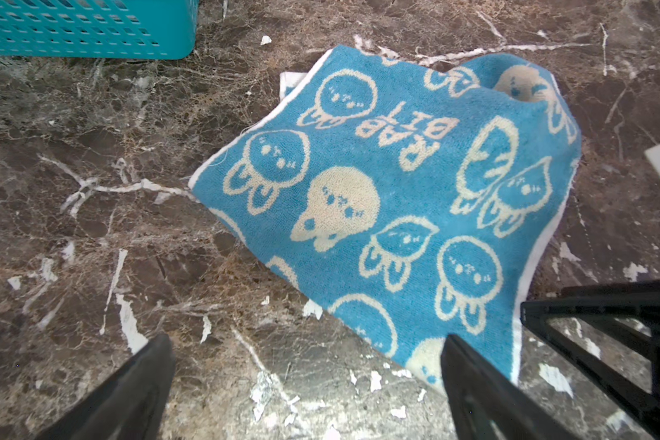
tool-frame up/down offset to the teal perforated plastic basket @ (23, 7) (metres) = 0.11 up
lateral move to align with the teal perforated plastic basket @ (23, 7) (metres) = 0.16 left
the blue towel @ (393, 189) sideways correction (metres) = 0.06 right
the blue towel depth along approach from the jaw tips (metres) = 0.11
